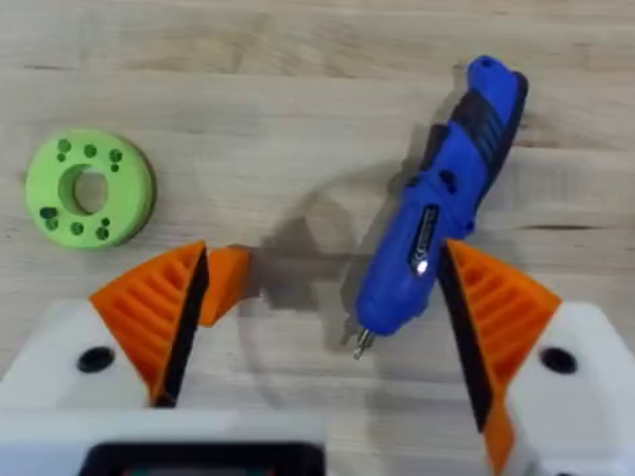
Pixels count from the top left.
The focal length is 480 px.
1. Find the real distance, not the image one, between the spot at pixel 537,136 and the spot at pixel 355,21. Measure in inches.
6.3 inches
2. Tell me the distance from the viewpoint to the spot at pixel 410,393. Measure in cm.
36.7 centimetres
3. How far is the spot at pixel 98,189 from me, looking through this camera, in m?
0.369 metres
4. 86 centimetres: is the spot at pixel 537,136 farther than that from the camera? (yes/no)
No
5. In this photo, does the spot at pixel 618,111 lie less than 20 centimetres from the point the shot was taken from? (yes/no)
No
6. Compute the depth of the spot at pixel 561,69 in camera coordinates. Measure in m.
0.353 metres
